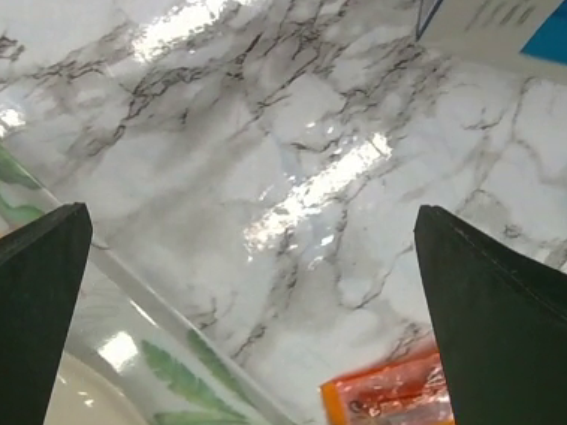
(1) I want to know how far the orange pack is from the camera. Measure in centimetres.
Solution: 31.4cm
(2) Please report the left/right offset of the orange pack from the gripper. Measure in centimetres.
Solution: 6.8cm right
